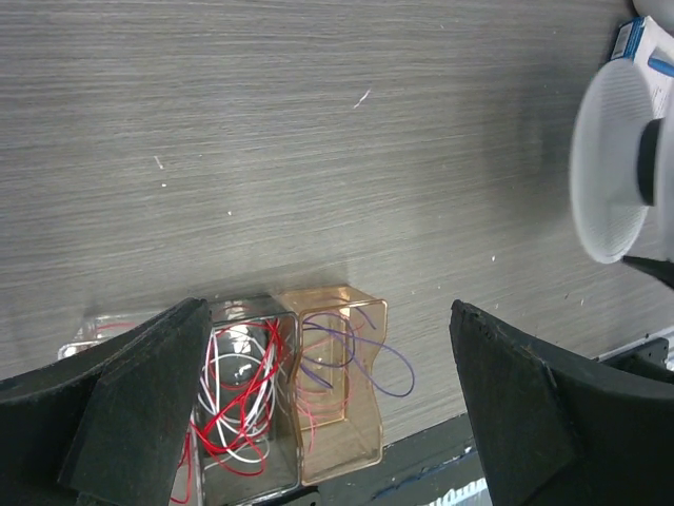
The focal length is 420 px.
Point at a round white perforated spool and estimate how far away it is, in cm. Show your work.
Pixel: (609, 210)
Endpoints: (603, 263), (617, 61)
Span in the image = sqrt((617 - 603)^2 + (263 - 61)^2) = 202 px
Actual span: about 17.5 cm
Depth = focal length * actual span / span in the image = 420 * 17.5 / 202 = 36.4 cm
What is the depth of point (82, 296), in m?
0.32
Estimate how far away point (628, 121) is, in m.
0.36
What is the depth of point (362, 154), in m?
0.39
